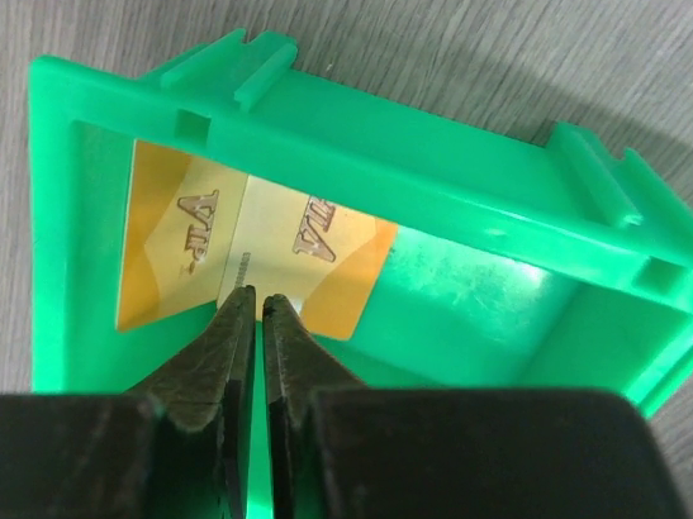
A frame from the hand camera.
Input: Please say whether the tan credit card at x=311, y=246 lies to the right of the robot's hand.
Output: Yep.
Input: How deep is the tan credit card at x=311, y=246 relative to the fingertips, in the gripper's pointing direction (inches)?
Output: Around 1.7 in forward.
